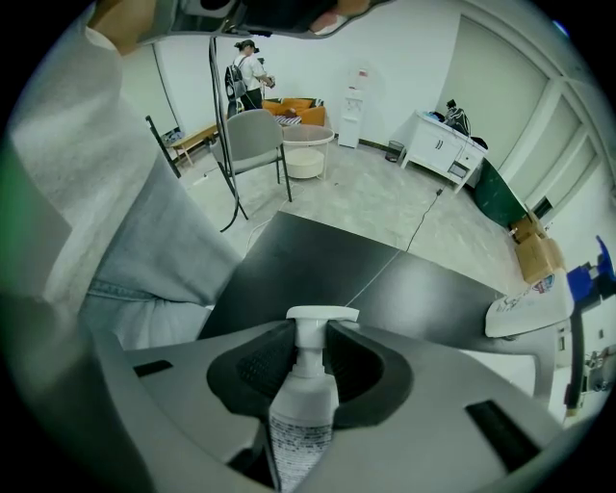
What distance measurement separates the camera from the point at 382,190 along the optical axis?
1.539 metres

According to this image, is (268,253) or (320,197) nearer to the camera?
(268,253)

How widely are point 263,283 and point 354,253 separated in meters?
0.111

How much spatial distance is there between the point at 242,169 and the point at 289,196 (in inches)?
19.85

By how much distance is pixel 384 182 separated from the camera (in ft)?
5.330

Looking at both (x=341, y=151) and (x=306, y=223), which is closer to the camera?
(x=306, y=223)

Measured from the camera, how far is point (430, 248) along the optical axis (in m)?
1.179

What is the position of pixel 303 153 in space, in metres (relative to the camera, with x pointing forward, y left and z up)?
(1.402, 0.075, 1.023)

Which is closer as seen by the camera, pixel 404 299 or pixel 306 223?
pixel 404 299

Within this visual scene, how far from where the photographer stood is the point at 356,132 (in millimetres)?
1813

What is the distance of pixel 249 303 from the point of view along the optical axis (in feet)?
0.466

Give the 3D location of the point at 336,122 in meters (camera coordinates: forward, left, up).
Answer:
(1.944, -0.426, 2.080)

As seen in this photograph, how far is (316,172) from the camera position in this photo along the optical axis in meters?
1.425

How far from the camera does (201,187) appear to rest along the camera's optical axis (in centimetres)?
144.6

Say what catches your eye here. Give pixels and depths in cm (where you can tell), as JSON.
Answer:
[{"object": "black counter", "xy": [319, 259], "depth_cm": 16.8}, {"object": "small white pump bottle", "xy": [302, 409]}]

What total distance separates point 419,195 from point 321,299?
2.117 m

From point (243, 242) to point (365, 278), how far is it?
1.109 metres

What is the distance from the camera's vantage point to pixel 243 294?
0.147m
